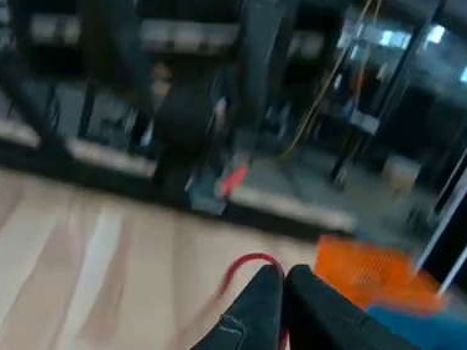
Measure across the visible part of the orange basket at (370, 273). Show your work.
Physical span ≈ 16.7 cm
Opposite edges: (315, 265), (439, 293)
Apparent span = √((439 − 315)² + (293 − 265)²) = 127 px
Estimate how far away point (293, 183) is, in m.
4.017
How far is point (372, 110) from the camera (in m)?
4.270
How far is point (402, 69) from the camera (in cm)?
411.8
